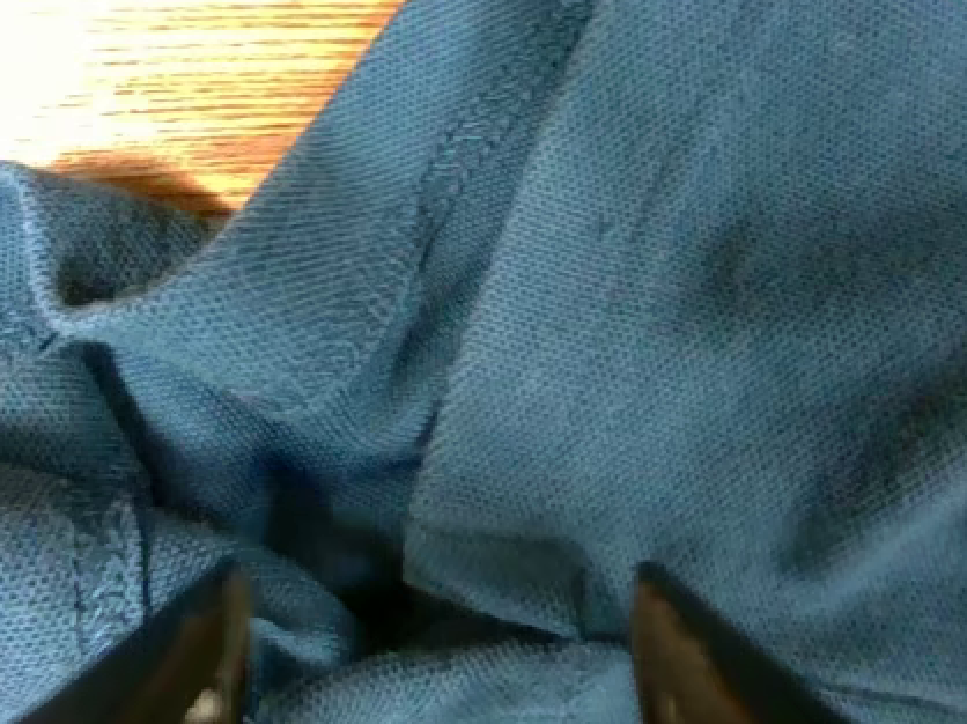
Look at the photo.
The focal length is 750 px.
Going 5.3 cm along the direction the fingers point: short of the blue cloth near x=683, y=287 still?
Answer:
no
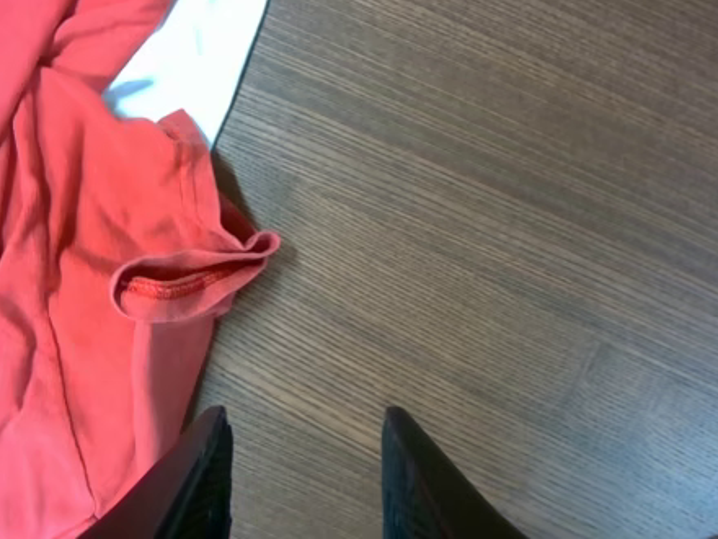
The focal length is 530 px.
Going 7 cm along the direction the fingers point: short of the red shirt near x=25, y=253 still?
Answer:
yes
